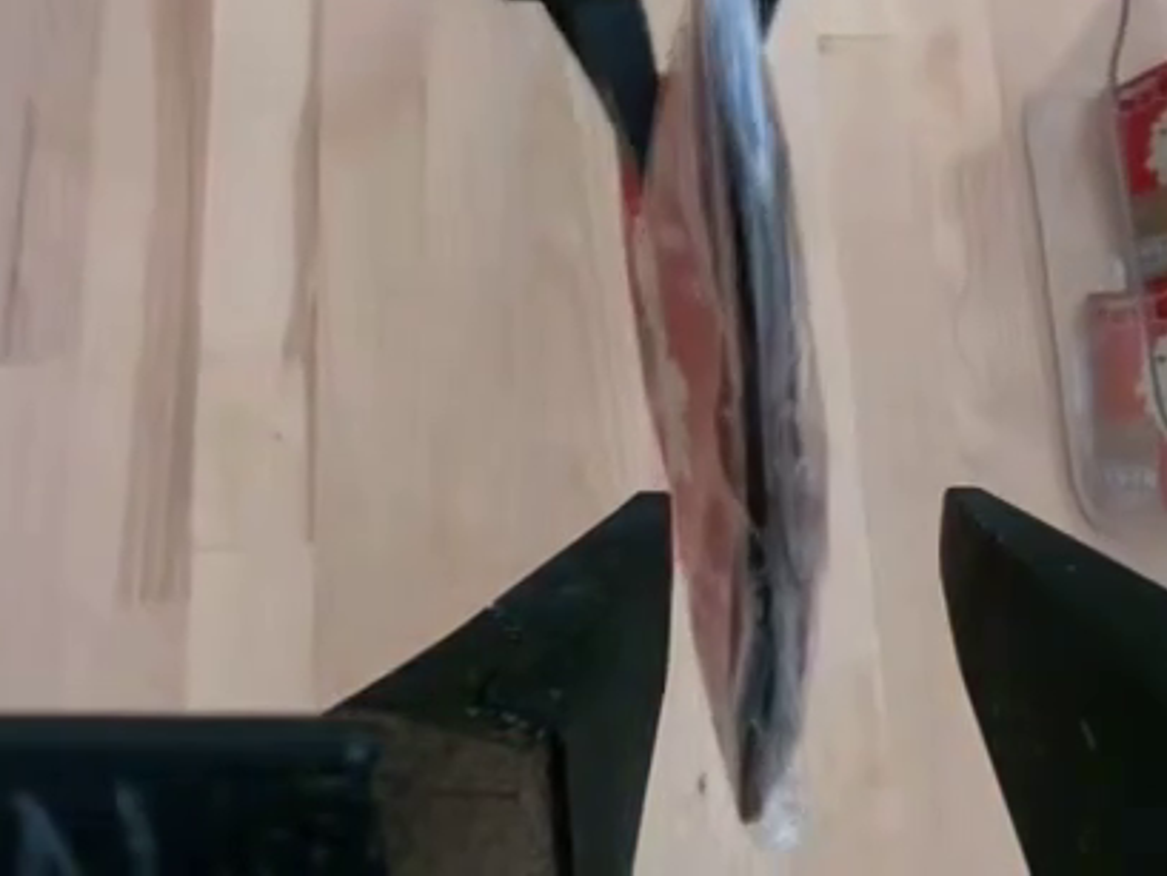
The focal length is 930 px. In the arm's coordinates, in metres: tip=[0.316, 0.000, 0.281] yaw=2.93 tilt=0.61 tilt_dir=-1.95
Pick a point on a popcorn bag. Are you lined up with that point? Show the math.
Popcorn bag: at (714, 235)
Where the gripper would land if it went straight down: (803, 524)
Error right in the picture ≈ -0.012 m
Error up in the picture ≈ 0.031 m
Picture right, in the arm's axes = (cos(yaw), sin(yaw)) = (cos(2.93), sin(2.93)) = (-0.978, 0.210)
Picture up, in the arm's axes = (-sin(yaw), cos(yaw)) = (-0.210, -0.978)
Move = error right × picture right + error up × picture up = -0.012 × (-0.978, 0.210) + 0.031 × (-0.210, -0.978) = (0.005, -0.033) m
New position = tip + move = (0.316, 0.000) + (0.005, -0.033) = (0.321, -0.033) m
Distance to move = √(0.005² + (-0.033)²) = 0.033 m
Lined up (within 0.02 m)? 0.033 ≥ 0.02, so no
